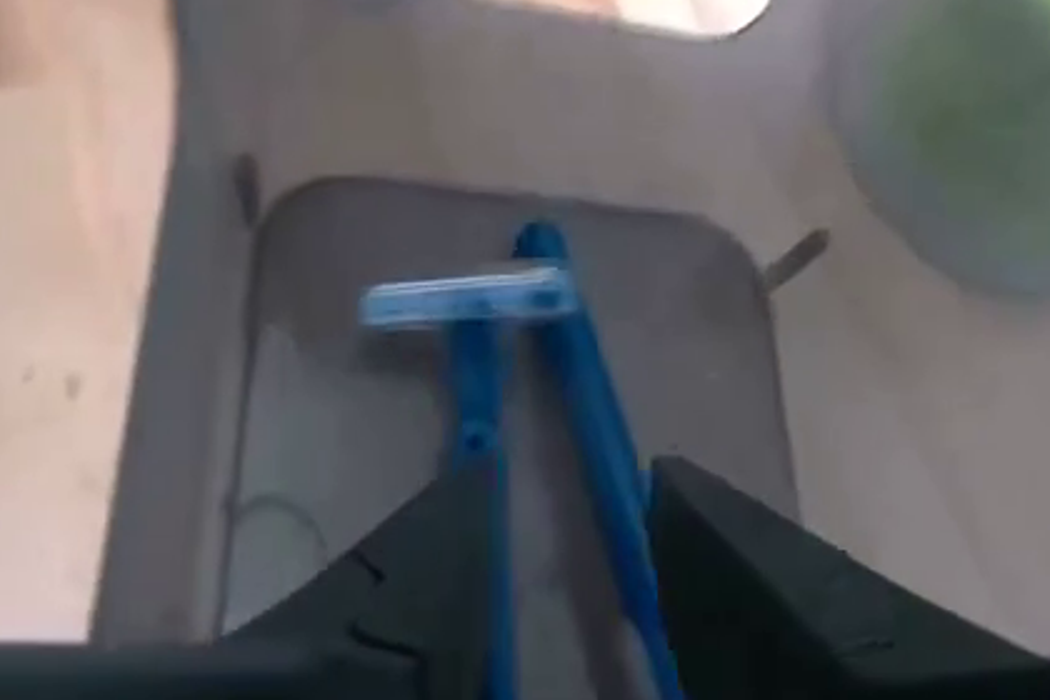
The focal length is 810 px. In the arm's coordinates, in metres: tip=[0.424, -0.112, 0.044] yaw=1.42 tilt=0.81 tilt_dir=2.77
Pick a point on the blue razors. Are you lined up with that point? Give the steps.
Blue razors: pixel (471, 391)
Going straight down, the gripper lands at: (501, 552)
Offset right in the image ~ -0.009 m
Offset up in the image ~ 0.031 m
Image right, in the arm's axes = (cos(yaw), sin(yaw)) = (cos(1.42), sin(1.42)) = (0.150, 0.989)
Image up, in the arm's axes = (-sin(yaw), cos(yaw)) = (-0.989, 0.150)
Move = offset right * image right + offset up * image up = -0.009 * (0.150, 0.989) + 0.031 * (-0.989, 0.150) = (-0.032, -0.004) m
New position = tip + move = (0.424, -0.112) + (-0.032, -0.004) = (0.392, -0.116) m
Distance to move = sqrt((-0.032)**2 + (-0.004)**2) = 0.032 m
Lined up (within 0.02 m)? 0.032 >= 0.02, so no
